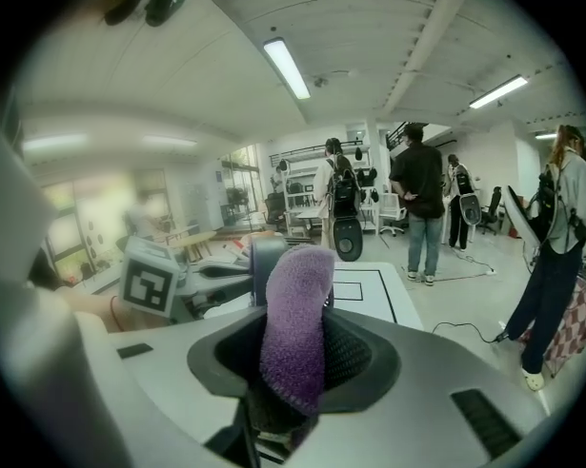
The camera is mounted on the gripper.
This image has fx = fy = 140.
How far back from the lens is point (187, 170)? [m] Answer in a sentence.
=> The distance between the camera and point (187, 170) comes out to 3.86 m.
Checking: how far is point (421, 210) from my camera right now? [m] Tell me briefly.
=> Point (421, 210) has a depth from the camera of 1.12 m.
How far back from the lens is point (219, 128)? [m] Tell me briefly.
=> In camera coordinates, point (219, 128) has a depth of 2.79 m.
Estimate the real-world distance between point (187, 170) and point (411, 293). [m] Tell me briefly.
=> The estimated distance from point (411, 293) to point (187, 170) is 6.06 m.
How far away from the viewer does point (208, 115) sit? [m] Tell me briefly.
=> Judging by eye, point (208, 115) is 2.13 m from the camera.
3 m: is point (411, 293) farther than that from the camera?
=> No
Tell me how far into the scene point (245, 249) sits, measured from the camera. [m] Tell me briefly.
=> Point (245, 249) is at a depth of 0.45 m.
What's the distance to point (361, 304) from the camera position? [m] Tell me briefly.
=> In camera coordinates, point (361, 304) has a depth of 0.28 m.
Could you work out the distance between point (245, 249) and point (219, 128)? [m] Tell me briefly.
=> Point (245, 249) and point (219, 128) are 3.84 m apart.
